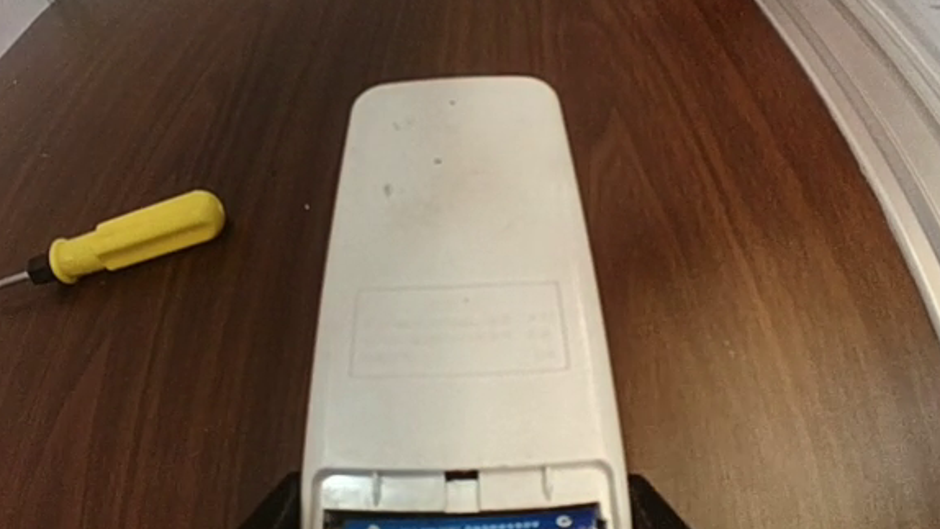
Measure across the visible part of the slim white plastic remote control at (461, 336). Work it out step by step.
Real size ≈ 5.2 cm
Opposite edges: (316, 336), (605, 336)
Size in pixels = 605 - 316 = 289 px
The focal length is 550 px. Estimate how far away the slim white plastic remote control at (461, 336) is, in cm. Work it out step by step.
Depth = focal length × real size / size in pixels = 550 × 5.2 / 289 = 9.9 cm
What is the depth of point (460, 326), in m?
0.095
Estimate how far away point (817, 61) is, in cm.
18.7
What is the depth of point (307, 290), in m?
0.167
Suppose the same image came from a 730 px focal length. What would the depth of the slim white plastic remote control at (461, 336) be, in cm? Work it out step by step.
Depth = focal length × real size / size in pixels = 730 × 5.2 / 289 = 13.1 cm
